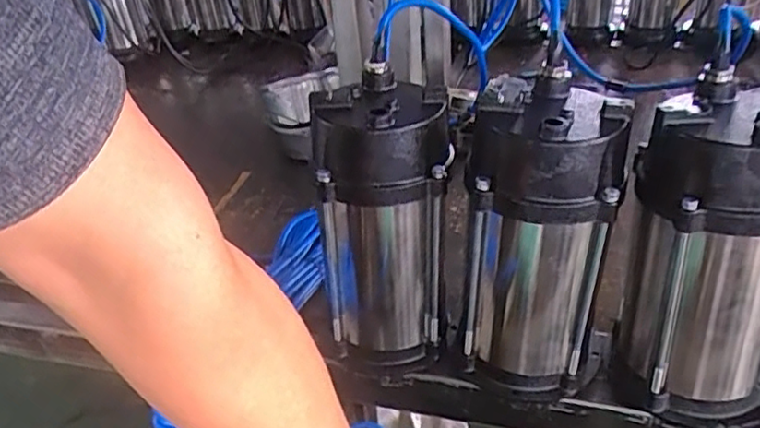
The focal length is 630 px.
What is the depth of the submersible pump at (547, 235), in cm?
53.3
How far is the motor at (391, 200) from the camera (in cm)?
57.5
